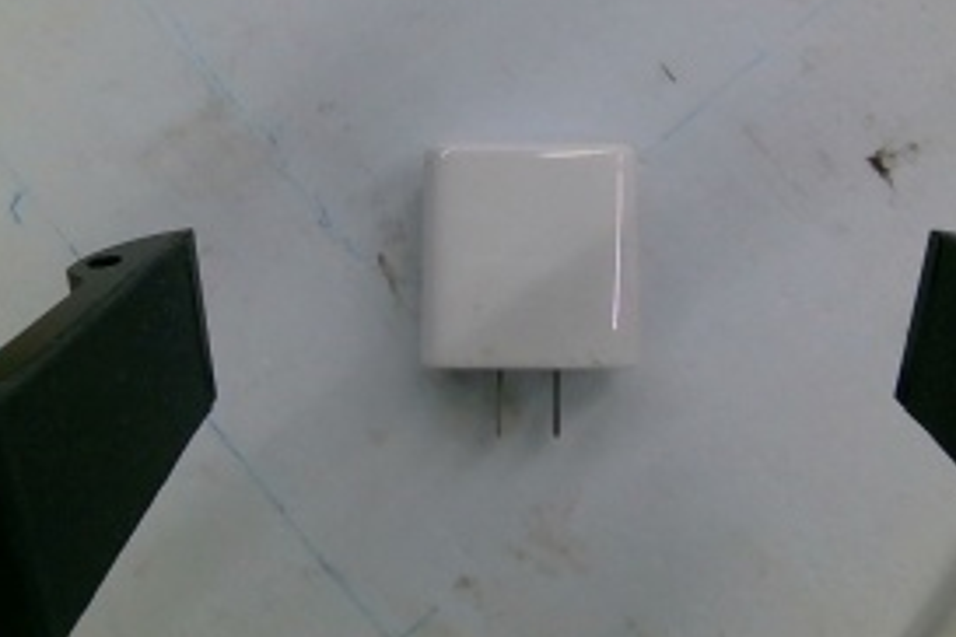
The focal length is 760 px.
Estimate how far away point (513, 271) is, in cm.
16.4
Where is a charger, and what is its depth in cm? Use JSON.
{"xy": [534, 257], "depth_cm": 16.4}
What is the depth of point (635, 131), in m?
0.191
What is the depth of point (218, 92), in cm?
19.3
